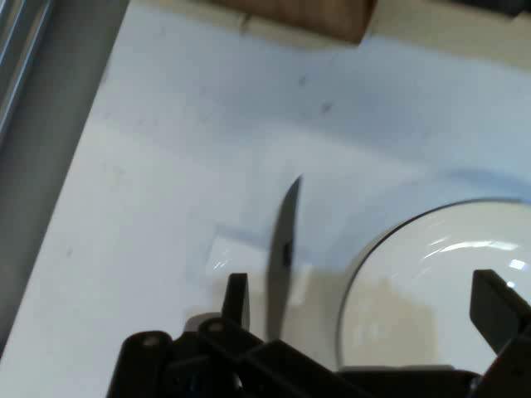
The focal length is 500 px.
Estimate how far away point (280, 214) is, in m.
0.36
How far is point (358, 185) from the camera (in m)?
0.35
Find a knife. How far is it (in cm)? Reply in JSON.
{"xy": [283, 242], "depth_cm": 36.1}
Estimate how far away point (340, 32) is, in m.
0.36
